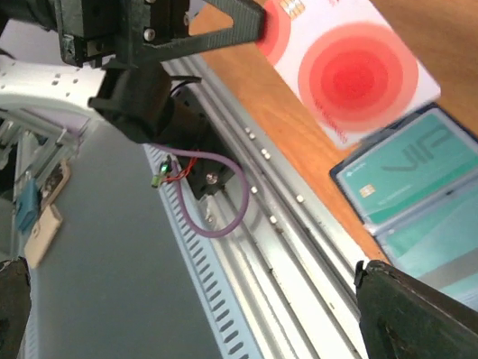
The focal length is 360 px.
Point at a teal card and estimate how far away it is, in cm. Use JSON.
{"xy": [429, 153], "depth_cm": 26.7}
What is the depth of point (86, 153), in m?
0.729
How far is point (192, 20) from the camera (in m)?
0.636
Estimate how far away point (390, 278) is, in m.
0.079
